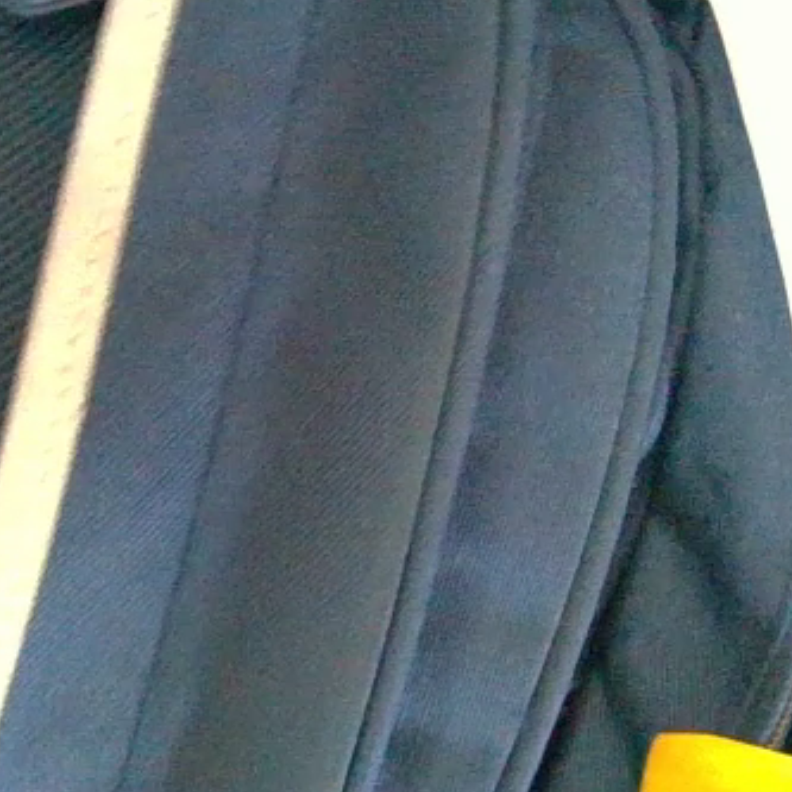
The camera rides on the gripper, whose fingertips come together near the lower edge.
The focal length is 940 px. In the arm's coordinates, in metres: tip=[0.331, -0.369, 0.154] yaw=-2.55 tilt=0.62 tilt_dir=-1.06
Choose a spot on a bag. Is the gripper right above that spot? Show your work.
Bag: pixel (462, 636)
Spot straight below the gripper: (287, 731)
Error right in the picture ≈ 0.029 m
Error up in the picture ≈ 0.012 m
Picture right, in the arm's axes = (cos(yaw), sin(yaw)) = (cos(-2.55), sin(-2.55)) = (-0.830, -0.558)
Picture up, in the arm's axes = (-sin(yaw), cos(yaw)) = (0.558, -0.830)
Move = error right · picture right + error up · picture up = 0.029 · (-0.830, -0.558) + 0.012 · (0.558, -0.830) = (-0.017, -0.026) m
Goal = tip + move = (0.331, -0.369) + (-0.017, -0.026) = (0.314, -0.395) m
Distance to move = √((-0.017)² + (-0.026)²) = 0.031 m
Lined up (within 0.02 m)? 0.031 ≥ 0.02, so no
